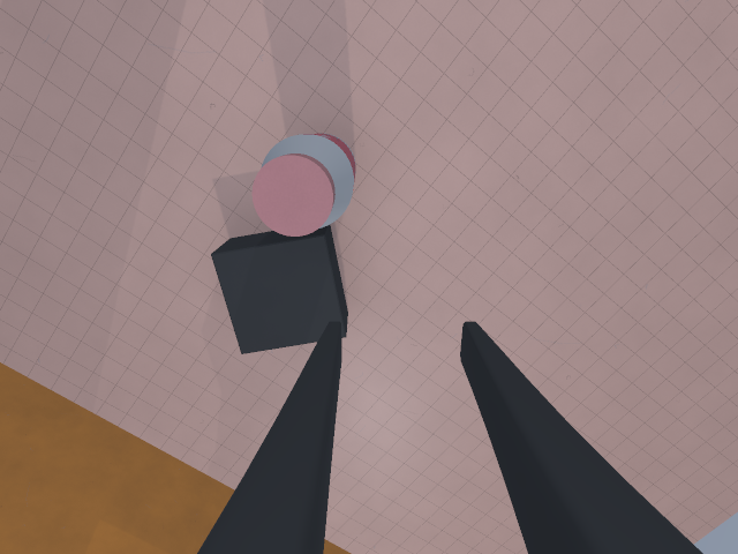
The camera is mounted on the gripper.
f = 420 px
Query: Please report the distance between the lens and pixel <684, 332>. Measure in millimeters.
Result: 334 millimetres
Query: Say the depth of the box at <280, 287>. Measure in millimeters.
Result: 269 millimetres
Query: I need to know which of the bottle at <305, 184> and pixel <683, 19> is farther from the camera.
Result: pixel <683, 19>
